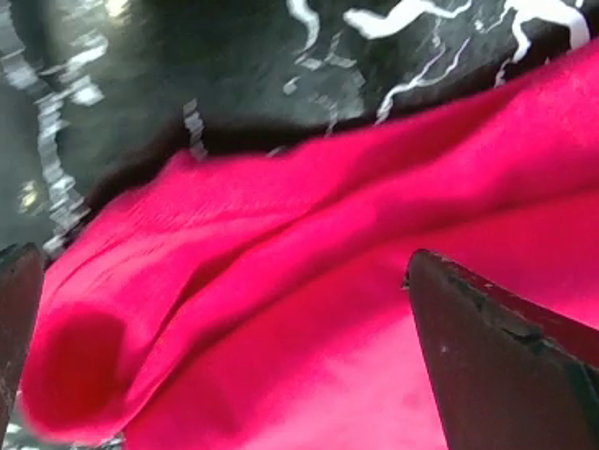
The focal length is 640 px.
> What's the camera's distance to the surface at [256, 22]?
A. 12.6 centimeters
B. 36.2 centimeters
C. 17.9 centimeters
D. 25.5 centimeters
A
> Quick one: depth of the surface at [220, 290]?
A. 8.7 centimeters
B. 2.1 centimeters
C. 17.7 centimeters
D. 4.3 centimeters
C
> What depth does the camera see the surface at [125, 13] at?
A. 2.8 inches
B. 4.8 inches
B
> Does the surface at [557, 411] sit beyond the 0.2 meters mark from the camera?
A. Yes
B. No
B
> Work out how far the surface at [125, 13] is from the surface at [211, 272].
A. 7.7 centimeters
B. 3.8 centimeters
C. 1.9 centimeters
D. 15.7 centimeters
A
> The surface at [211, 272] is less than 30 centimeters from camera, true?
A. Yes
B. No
A
